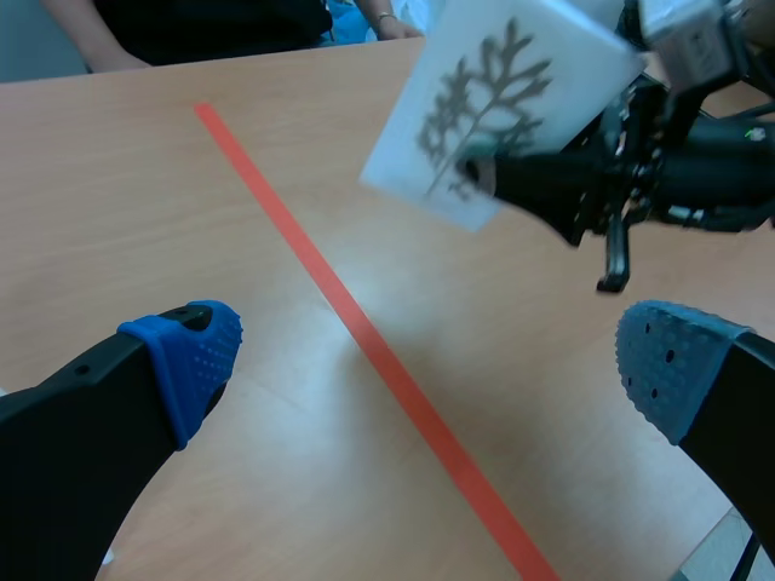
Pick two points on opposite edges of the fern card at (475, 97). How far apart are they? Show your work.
Physical size ≈ 8.5 cm
Endpoints: (415, 67), (566, 142)
Size in the image = √((566 - 415)² + (142 - 67)²) = 169 px
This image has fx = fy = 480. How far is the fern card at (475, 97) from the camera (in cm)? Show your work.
Depth = focal length · physical size / size in the image = 480 · 8.5 / 169 = 24.1 cm
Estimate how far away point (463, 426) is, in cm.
33.3
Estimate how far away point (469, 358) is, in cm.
36.8
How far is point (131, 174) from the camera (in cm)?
42.8
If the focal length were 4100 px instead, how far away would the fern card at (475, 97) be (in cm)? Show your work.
Depth = focal length · physical size / size in the image = 4100 · 8.5 / 169 = 206.2 cm
